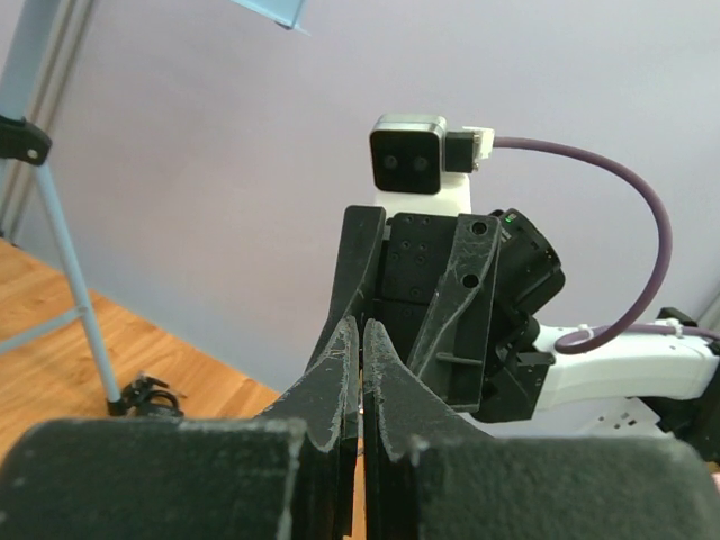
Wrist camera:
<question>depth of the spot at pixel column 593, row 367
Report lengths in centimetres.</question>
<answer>around 38.9 cm</answer>
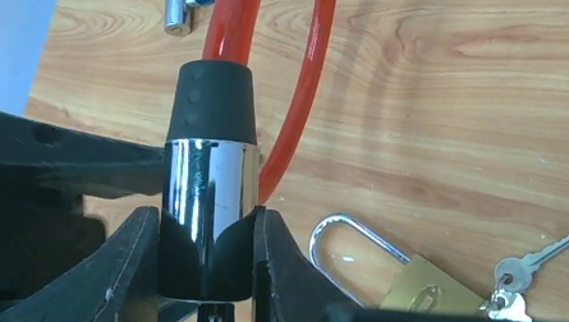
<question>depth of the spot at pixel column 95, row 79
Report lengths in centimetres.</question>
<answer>around 59.9 cm</answer>
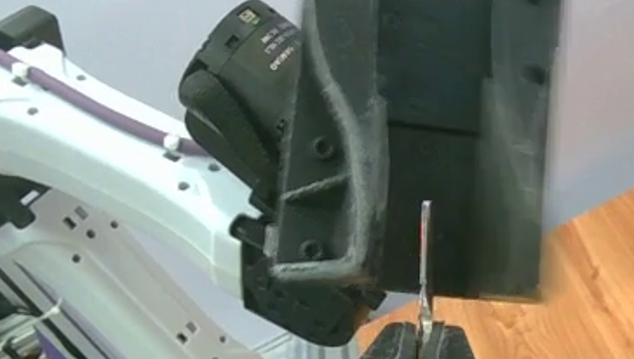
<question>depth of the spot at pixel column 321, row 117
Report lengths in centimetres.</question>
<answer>around 22.0 cm</answer>
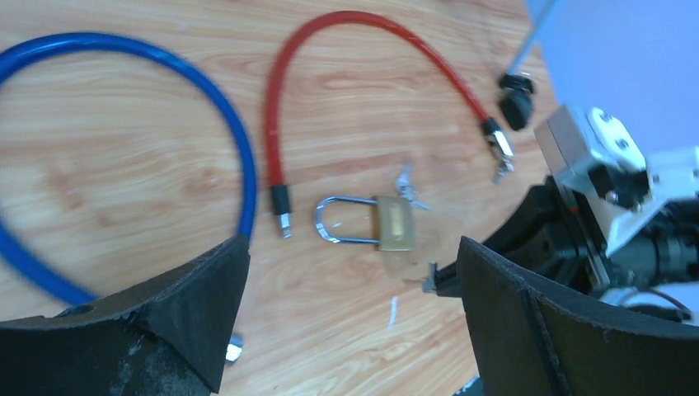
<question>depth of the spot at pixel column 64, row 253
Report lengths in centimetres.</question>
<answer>around 22.4 cm</answer>
